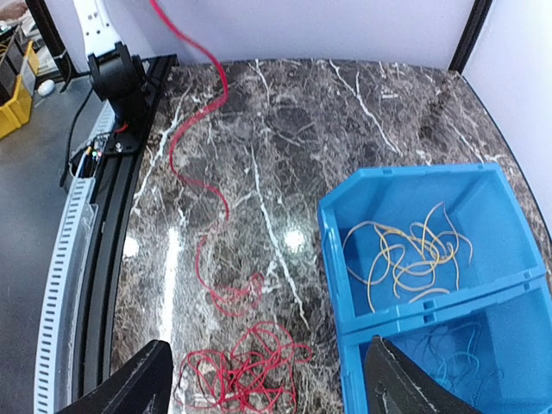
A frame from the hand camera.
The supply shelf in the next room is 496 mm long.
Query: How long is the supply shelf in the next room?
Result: The supply shelf in the next room is 496 mm long.
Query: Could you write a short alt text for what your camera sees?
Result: A robot's view of a dark marble-look table with tangled red strands beside a divided blue container.
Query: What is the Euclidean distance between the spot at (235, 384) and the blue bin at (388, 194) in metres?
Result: 0.273 m.
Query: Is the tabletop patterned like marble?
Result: Yes, it is.
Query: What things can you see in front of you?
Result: Red strands, a divided blue container, yellowish strands, blue strands, a marble-look table, gripper fingers, part of a robot arm and a yellow object.
